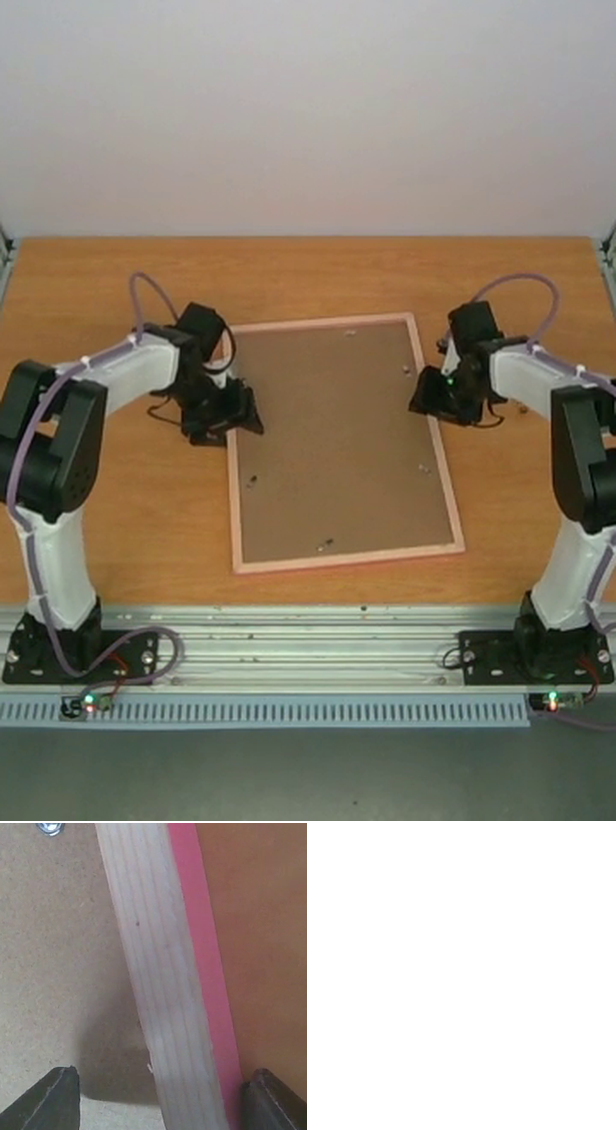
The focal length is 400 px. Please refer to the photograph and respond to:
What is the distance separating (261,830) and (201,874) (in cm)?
1.6

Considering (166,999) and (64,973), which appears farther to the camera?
(64,973)

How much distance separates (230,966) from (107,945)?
0.032 meters

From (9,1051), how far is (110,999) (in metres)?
0.041

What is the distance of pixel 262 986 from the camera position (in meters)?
0.091

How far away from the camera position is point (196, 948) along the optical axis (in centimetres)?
7.9

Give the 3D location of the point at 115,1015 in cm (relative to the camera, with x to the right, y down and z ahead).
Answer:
(-1.0, 1.0, 10.7)

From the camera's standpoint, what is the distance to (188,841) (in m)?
0.081

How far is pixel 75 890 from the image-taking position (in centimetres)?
10.0

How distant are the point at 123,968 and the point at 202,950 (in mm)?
27

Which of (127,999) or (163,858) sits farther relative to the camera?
(127,999)

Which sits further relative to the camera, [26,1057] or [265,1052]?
[26,1057]

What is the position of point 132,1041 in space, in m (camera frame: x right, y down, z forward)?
(-0.005, 0.017, 0.107)

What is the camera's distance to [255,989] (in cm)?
9.1

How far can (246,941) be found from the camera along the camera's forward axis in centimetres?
8.9

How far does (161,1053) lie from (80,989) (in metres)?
0.033

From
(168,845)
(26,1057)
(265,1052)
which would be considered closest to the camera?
(168,845)

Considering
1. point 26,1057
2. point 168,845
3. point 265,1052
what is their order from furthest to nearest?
point 26,1057 > point 265,1052 > point 168,845

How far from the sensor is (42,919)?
4.19 inches

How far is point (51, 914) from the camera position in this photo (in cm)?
10.5

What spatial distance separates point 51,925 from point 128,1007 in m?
0.030

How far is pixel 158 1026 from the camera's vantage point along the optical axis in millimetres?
85

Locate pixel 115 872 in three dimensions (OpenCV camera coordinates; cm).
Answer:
(-0.8, -2.1, 7.9)
